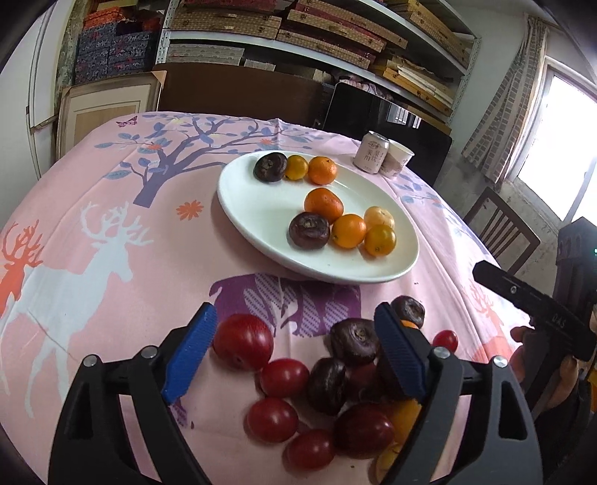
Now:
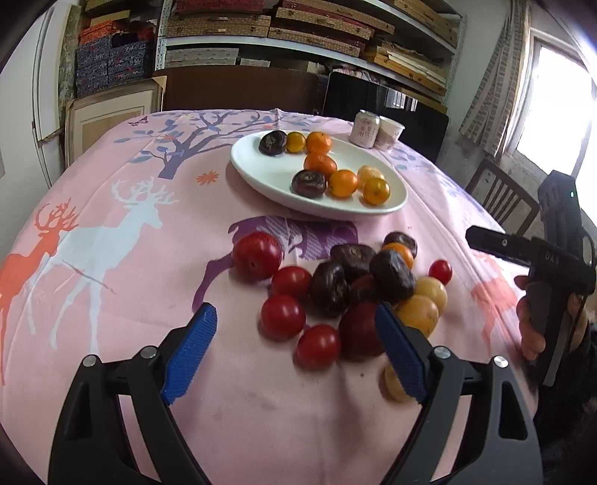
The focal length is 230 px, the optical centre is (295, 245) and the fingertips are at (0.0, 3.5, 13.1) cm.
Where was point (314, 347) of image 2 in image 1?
[307, 453]
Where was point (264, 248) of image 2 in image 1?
[252, 338]
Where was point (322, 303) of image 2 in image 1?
[318, 406]
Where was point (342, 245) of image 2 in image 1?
[344, 321]
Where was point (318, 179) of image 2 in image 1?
[321, 227]
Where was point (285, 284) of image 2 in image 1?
[276, 380]
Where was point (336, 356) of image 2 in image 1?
[329, 461]
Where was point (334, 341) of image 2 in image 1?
[328, 446]
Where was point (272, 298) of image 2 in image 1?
[261, 399]
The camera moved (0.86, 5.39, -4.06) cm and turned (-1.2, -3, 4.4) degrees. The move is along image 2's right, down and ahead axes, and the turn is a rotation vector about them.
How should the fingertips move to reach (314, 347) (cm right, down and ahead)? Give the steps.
In image 1: (307, 453)
Lens distortion: too large to triangulate
Estimated depth ≈ 12.7 cm
Right of the camera ≈ 1.2 cm
Down from the camera ≈ 6.1 cm
From the fingertips = (right, down, depth) - fingertips = (1.2, 6.1, 12.7) - (0.0, 3.5, 13.1) = (1.2, 2.6, -0.4) cm
Is that point where the fingertips would close? no
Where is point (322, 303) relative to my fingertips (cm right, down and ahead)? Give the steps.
In image 1: (318, 406)
Lens distortion: too large to triangulate
Estimated depth ≈ 15.4 cm
Right of the camera = (x - centre x) * depth / focal length = (322 - 295) * 15.4 / 230 = 1.8 cm
Down from the camera = (y - centre y) * depth / focal length = (303 - 245) * 15.4 / 230 = 3.9 cm
From the fingertips = (right, down, depth) - fingertips = (1.8, 3.9, 15.4) - (0.0, 3.5, 13.1) = (1.8, 0.4, 2.3) cm
Is that point where the fingertips would close? no
